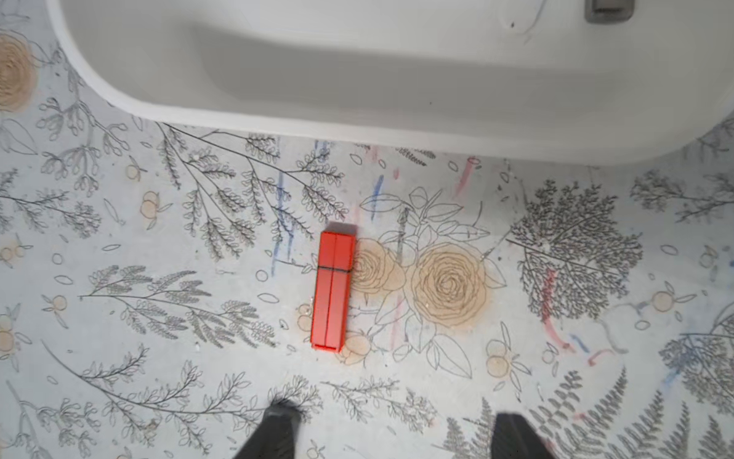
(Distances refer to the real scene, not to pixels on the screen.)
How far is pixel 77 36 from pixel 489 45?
166mm

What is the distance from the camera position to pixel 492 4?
0.18 metres

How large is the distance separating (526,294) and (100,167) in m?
0.23

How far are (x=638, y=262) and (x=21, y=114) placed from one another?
327 millimetres

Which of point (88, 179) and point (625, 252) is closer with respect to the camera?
point (625, 252)

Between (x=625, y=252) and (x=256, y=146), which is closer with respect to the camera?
(x=625, y=252)

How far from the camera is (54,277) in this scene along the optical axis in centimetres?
24.2

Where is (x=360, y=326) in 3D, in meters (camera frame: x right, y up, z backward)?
(-0.002, -0.045, -0.215)

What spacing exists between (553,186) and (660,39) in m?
0.08

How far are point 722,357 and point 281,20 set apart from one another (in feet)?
0.84

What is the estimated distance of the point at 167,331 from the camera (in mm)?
234

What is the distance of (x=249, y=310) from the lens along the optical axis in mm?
224

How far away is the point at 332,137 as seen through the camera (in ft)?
0.46

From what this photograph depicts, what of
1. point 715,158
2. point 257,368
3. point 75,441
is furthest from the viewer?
point 75,441

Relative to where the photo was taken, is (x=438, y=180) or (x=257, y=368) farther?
(x=257, y=368)

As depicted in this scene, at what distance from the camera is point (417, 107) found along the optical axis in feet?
0.64

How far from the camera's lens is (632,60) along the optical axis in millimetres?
177

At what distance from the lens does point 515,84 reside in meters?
0.19

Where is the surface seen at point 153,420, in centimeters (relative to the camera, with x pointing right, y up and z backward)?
(-11.5, -9.6, -24.1)

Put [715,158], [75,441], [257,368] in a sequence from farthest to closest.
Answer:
1. [75,441]
2. [257,368]
3. [715,158]

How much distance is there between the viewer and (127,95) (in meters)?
0.15

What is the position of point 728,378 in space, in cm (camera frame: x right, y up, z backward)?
(16.8, -6.4, -18.6)

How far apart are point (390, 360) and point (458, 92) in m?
0.13
